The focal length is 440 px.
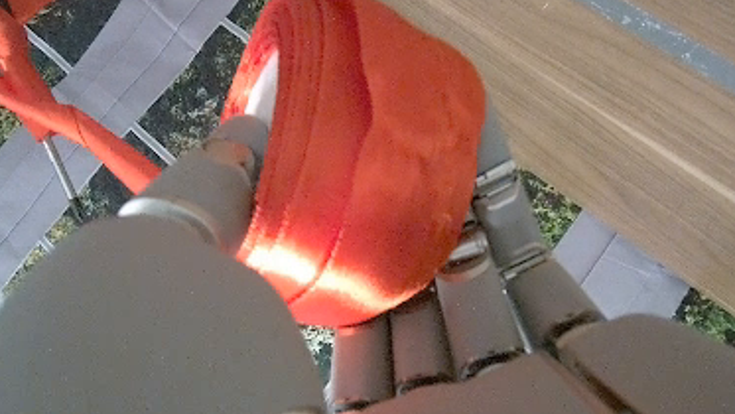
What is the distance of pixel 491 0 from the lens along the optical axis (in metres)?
0.408

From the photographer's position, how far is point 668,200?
43.8 cm

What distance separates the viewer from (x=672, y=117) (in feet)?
1.192

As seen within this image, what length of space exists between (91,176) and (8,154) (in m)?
0.148

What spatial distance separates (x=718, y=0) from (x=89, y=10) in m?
0.799

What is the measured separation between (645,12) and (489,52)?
157 millimetres

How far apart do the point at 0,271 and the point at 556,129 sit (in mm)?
756

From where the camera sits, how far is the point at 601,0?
0.334 m

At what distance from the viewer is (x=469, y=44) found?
1.549 feet

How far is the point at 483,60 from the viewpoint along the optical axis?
0.477m

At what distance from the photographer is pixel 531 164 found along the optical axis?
0.568 metres

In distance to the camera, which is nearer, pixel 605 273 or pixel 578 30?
pixel 578 30

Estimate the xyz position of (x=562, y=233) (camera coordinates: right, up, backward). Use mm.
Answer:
(244, -34, -557)

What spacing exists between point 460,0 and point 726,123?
23.3 centimetres

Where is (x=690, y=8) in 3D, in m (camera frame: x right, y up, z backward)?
(0.200, 0.110, -0.296)

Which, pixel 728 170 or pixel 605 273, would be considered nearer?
pixel 728 170

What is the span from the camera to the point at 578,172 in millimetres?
511

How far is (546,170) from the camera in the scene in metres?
0.555

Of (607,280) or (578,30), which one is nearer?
(578,30)

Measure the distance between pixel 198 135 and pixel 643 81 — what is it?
534 millimetres

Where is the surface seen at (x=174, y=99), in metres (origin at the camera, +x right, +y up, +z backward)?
(-0.285, 0.141, -0.665)
